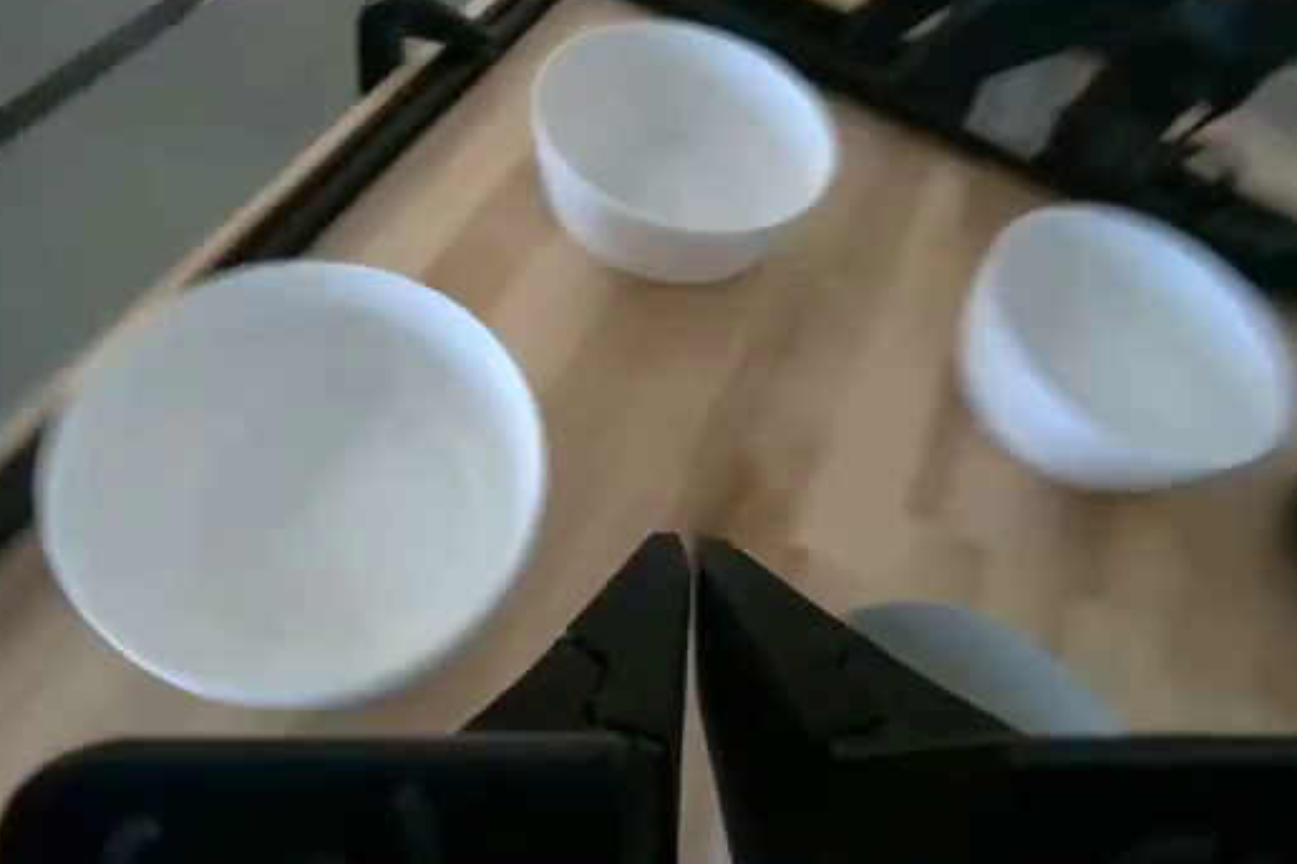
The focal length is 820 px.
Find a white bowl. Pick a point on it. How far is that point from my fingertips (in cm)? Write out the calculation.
Where the fingertips would meet: at (689, 569), depth ≈ 11.0 cm
White bowl: at (290, 469), depth ≈ 33.0 cm
Ahead = object depth - fingertip depth = 33.0 - 11.0 = 22.0 cm
Right of the fingertips ≈ -14.1 cm
Down from the fingertips ≈ -0.2 cm
Distance = sqrt(ahead^2 + right^2 + down^2) = sqrt(22.0^2 + (-14.1)^2 + (-0.2)^2) = 26.1 cm
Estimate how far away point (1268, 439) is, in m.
0.376
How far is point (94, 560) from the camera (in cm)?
25.4
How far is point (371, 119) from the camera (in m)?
0.442
